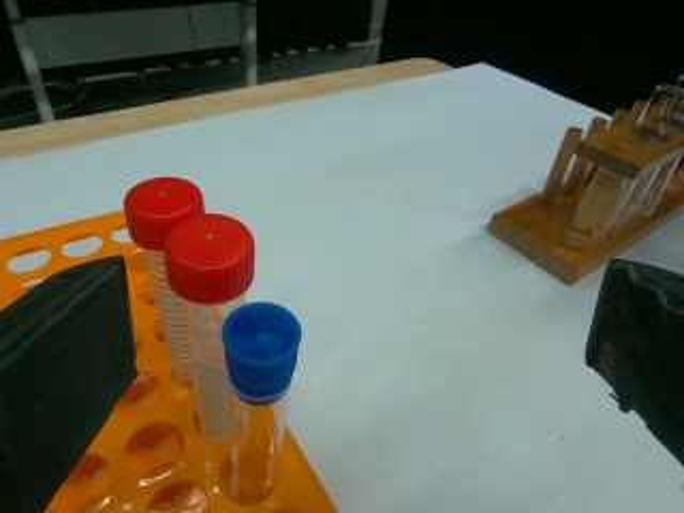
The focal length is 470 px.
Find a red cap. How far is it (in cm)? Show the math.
Pixel: (163, 199)
Edges: (130, 234), (186, 181)
Apparent span = sqrt((186 - 130)^2 + (234 - 181)^2) = 77 px
Physical span ≈ 2.1 cm
Depth = focal length * physical span / apparent span = 470 * 2.1 / 77 = 12.8 cm
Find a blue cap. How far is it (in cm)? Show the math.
Pixel: (261, 328)
Edges: (261, 302), (261, 402)
Apparent span = 402 - 302 = 100 px
Physical span ≈ 2.1 cm
Depth = focal length * physical span / apparent span = 470 * 2.1 / 100 = 9.9 cm
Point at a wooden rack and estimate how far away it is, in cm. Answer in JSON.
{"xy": [569, 227], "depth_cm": 29.2}
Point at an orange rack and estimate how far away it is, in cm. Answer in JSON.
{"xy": [144, 471], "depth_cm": 14.1}
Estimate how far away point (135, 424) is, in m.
0.151
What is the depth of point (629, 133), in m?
0.264
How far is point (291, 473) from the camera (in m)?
0.143
